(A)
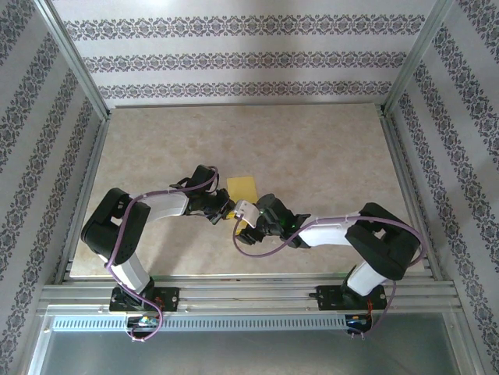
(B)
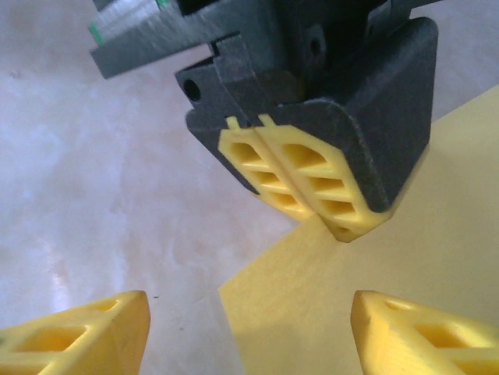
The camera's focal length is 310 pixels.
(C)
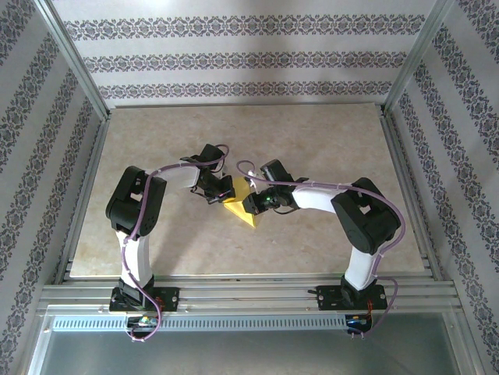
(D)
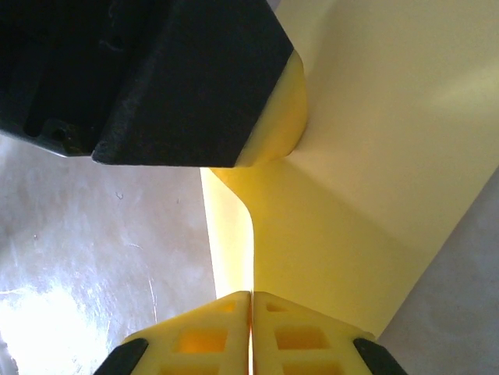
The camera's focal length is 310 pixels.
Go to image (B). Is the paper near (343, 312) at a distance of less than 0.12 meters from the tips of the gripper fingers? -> yep
